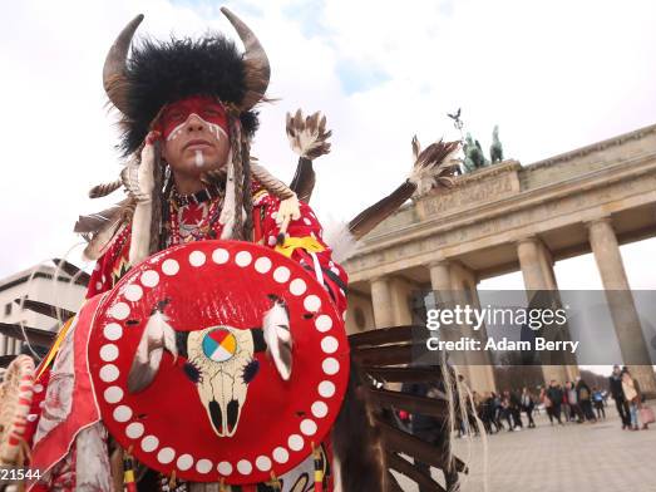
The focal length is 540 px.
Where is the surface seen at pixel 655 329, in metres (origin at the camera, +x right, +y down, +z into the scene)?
(6.16, 1.57, 10.01)

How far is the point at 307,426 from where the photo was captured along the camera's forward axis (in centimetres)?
128

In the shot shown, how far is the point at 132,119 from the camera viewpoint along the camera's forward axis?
2216 mm

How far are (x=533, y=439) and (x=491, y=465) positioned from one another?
206 inches

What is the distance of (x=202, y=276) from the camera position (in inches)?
51.4

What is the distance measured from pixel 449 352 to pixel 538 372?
35870 mm

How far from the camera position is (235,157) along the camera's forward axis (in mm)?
1999

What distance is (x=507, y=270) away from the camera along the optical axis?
35722mm

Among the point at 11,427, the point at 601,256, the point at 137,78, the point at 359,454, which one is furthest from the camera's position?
the point at 601,256

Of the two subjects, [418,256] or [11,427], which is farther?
[418,256]

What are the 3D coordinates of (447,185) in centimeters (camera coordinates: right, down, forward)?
(51, -26, 229)

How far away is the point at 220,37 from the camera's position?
223 centimetres

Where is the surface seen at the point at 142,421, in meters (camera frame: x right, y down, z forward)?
(-0.43, 0.40, 1.25)

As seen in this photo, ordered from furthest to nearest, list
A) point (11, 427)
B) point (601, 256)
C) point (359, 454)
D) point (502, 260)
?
point (502, 260) > point (601, 256) > point (359, 454) > point (11, 427)

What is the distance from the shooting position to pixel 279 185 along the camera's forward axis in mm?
1922

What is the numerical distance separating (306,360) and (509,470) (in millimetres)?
7869

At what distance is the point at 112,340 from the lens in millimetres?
1247

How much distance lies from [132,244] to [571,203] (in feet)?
97.7

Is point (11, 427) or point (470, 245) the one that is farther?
point (470, 245)

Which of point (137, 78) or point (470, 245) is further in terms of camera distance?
point (470, 245)

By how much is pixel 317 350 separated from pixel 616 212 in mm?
30132

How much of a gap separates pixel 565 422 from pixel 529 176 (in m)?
15.2

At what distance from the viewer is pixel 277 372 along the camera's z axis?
125cm
